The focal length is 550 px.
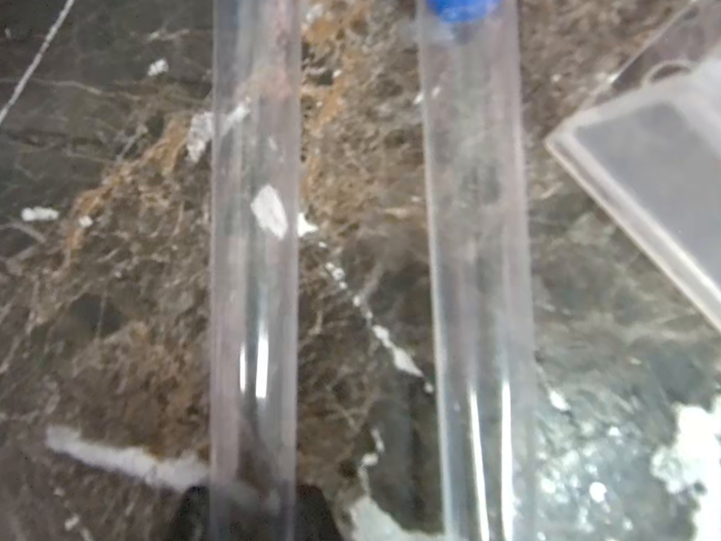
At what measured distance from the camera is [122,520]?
99mm

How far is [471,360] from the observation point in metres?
0.099

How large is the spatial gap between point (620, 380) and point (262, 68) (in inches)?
3.11

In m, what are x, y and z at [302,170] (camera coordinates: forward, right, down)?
(0.098, -0.011, -0.017)

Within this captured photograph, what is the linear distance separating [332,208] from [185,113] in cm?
3.1

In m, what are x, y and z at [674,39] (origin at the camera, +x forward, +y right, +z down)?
(0.103, 0.052, -0.038)

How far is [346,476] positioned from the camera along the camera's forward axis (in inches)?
4.06

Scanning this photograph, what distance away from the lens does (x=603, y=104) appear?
0.331 feet

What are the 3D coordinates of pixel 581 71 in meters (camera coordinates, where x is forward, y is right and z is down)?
(0.102, 0.037, -0.033)

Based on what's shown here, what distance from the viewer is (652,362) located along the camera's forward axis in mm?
108

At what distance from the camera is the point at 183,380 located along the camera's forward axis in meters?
0.098

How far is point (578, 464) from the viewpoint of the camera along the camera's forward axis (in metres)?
0.108

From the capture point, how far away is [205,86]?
0.095m

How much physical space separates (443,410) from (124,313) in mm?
58

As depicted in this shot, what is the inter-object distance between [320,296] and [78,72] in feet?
0.195

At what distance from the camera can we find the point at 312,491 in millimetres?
97

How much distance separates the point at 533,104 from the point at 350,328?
4.9 cm

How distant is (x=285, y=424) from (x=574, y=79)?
2.94 inches
